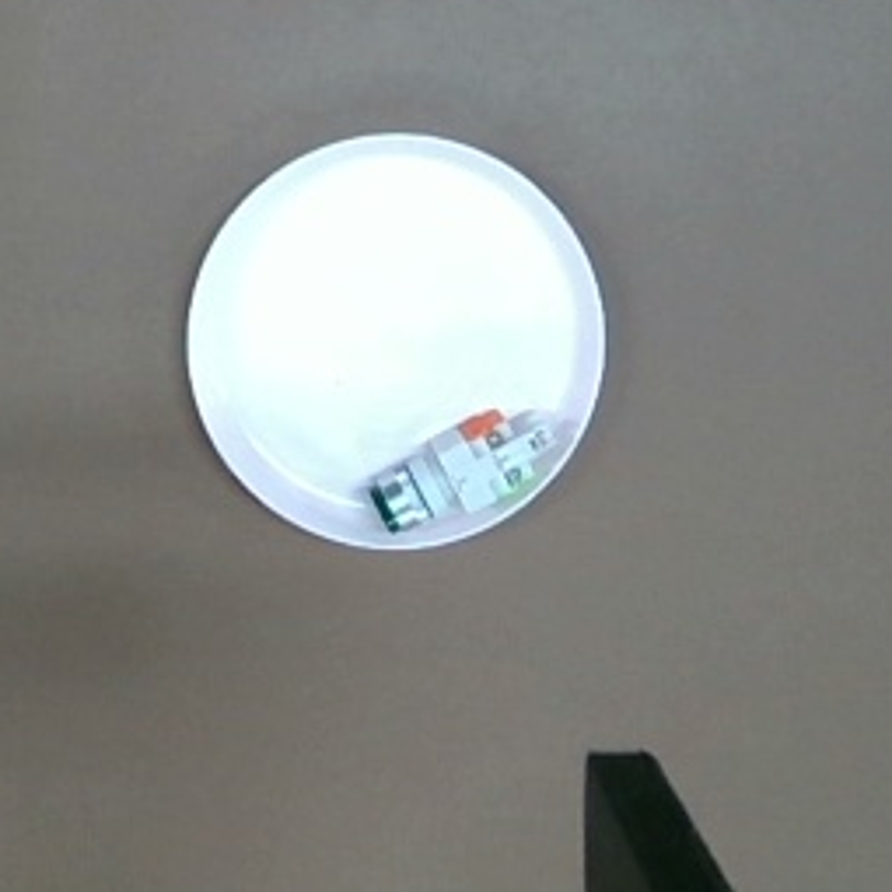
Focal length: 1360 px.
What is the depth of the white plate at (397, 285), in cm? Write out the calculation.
Physical size: about 18.4 cm
Opposite edges: (190, 341), (603, 341)
Apparent size = 603 - 190 = 413 px
Distance from the camera = focal length * physical size / apparent size = 1360 * 18.4 / 413 = 60.6 cm
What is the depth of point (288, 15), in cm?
60.6
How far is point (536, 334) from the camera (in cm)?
61.2
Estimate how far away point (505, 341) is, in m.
0.61
